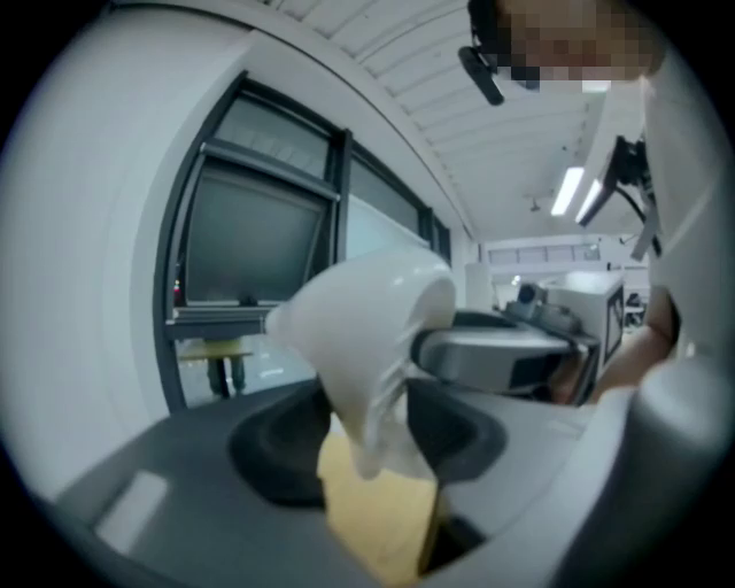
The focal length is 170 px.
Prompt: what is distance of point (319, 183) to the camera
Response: 0.97 m

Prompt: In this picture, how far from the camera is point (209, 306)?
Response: 0.73 m

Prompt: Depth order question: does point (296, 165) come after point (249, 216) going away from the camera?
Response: Yes

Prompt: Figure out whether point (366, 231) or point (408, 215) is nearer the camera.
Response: Point (366, 231)

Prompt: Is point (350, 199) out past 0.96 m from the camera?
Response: Yes

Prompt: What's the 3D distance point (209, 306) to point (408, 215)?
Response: 2.34 m

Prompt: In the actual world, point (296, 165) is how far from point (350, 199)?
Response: 0.50 m

